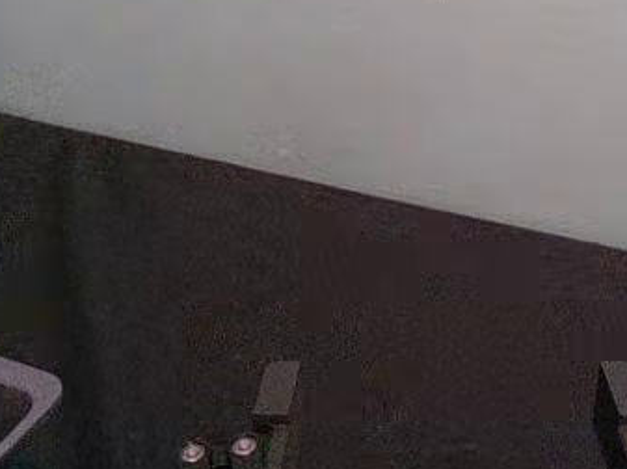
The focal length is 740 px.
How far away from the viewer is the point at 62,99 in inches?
19.47

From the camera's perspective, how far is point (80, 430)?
0.29 m

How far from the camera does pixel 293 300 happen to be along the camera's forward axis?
0.35 m

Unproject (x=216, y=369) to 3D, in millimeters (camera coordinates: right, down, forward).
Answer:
(-38, 54, 316)

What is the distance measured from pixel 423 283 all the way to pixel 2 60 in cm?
32.1

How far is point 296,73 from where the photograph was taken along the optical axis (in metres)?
0.41

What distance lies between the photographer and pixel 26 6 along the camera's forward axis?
465 mm

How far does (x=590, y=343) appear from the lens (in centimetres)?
32.0

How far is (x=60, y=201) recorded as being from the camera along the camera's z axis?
1.366 ft

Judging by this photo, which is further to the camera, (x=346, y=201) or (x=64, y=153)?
(x=64, y=153)

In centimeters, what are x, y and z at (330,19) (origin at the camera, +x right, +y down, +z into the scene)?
(0.9, -11.6, 38.8)

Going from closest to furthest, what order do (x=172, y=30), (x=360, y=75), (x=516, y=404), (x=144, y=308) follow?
(x=516, y=404), (x=144, y=308), (x=360, y=75), (x=172, y=30)

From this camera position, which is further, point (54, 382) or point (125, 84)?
point (125, 84)

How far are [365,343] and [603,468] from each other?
0.11m

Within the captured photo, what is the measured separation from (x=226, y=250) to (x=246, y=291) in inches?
1.32

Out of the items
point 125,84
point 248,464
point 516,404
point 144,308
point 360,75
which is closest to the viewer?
point 248,464

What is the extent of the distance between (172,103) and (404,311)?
21.1cm

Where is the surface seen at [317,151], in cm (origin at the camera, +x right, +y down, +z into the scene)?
(0.3, -5.0, 43.7)

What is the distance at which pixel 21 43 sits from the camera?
0.48m

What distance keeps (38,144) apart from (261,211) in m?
0.16

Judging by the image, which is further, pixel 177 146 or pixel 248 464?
pixel 177 146

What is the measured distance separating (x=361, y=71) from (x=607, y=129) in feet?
0.44

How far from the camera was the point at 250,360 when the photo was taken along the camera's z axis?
0.32 meters
